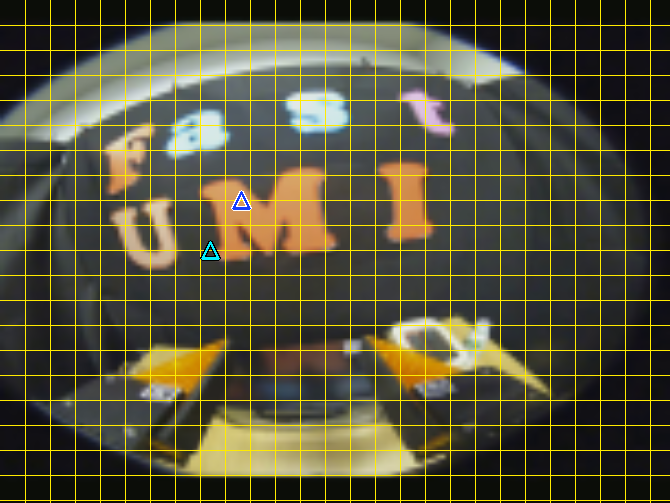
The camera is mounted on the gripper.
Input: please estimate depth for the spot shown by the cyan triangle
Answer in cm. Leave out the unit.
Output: 73.8
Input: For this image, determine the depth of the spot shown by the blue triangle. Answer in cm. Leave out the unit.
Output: 70.3
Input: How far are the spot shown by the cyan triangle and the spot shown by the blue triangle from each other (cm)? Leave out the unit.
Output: 22.3
